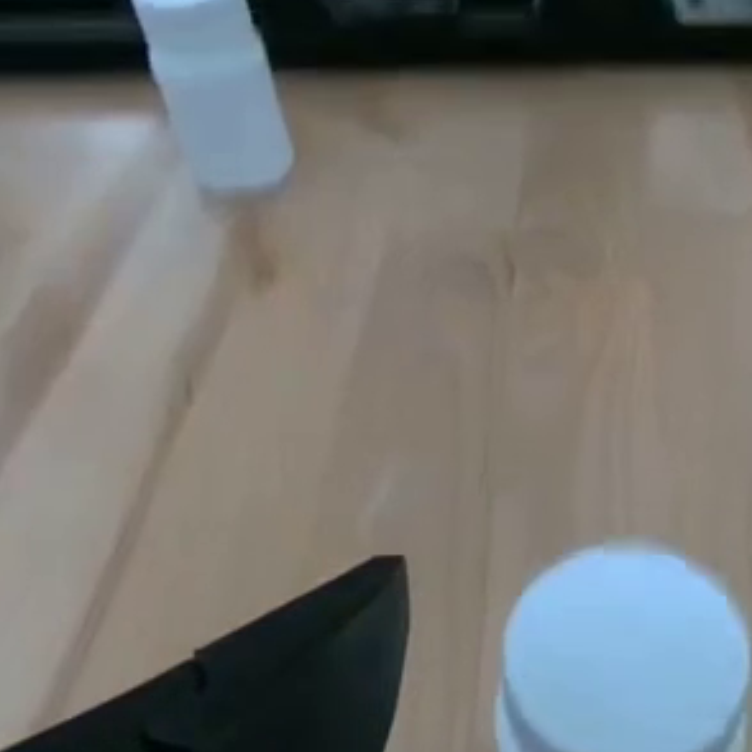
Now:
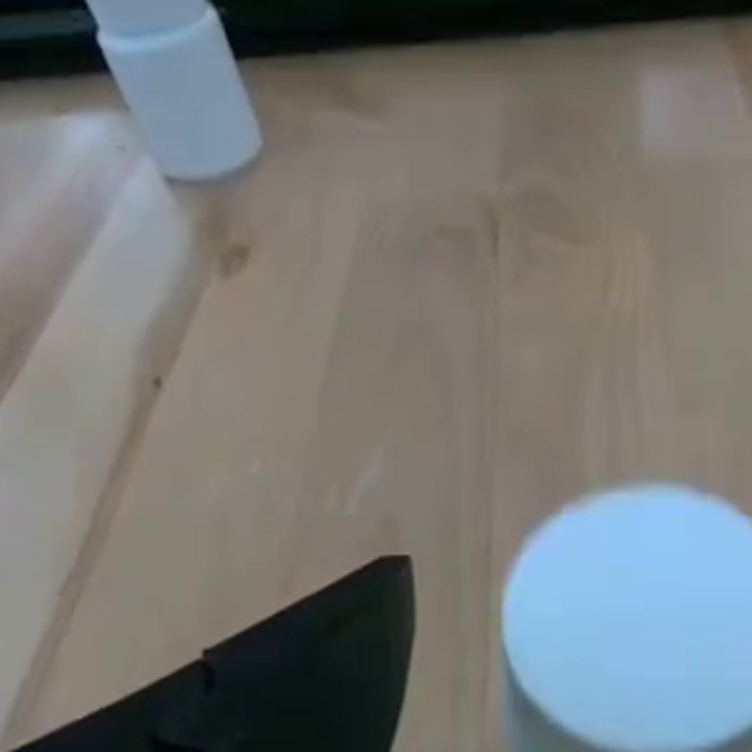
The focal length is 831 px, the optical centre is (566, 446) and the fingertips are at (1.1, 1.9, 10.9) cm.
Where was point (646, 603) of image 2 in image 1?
[623, 643]
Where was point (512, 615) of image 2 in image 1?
[514, 642]
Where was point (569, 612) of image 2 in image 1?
[562, 645]
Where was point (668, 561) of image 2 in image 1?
[642, 610]
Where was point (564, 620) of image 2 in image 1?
[557, 651]
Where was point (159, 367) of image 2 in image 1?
[191, 378]
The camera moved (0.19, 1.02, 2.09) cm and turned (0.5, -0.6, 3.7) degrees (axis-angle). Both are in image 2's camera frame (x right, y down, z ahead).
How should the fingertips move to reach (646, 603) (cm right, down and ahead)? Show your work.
Same point in image 1: (623, 643)
Lens distortion: small
Without the rotation = (623, 643) rotated by (-0.5, 0.6, -3.7) degrees = (645, 646)
Disparity in y = 646 - 603 = 43 px
Pixels from centre = 646 - 446 = 200 px
Depth = (focal length × move down - pixels from centre × move ahead) / disparity = (831 × 1.02 - 200 × 2.09) / 43 = (847.62 - 418) / 43 = 429.62 / 43 = 10.0 cm
Right of the camera = (x - centre x) × depth / focal length = (646 - 566) × 10.0 / 831 = 1.0 cm
Down from the camera = (y - centre y) × depth / focal length = (603 - 446) × 10.0 / 831 = 1.9 cm
Offset = (right, down, depth) - fingertips = (1.0, 1.9, 10.0) - (1.1, 1.9, 10.9) = (-0.1, 0.0, -0.9) cm
Would closing now pinch that exact spot? yes
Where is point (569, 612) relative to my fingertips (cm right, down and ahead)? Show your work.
Same point in image 1: (562, 645)
Lens distortion: small
Without the rotation = (562, 645) rotated by (-0.5, 0.6, -3.7) degrees = (584, 652)
Disparity in y = 652 - 612 = 40 px
Pixels from centre = 652 - 446 = 206 px
Depth = (focal length × move down - pixels from centre × move ahead) / disparity = (831 × 1.02 - 206 × 2.09) / 40 = (847.62 - 430.54) / 40 = 417.08 / 40 = 10.4 cm
Right of the camera = (x - centre x) × depth / focal length = (569 - 566) × 10.4 / 831 = 0.0 cm
Down from the camera = (y - centre y) × depth / focal length = (612 - 446) × 10.4 / 831 = 2.1 cm
Offset = (right, down, depth) - fingertips = (0.0, 2.1, 10.4) - (1.1, 1.9, 10.9) = (-1.1, 0.2, -0.5) cm
Would closing now pinch that exact spot? yes
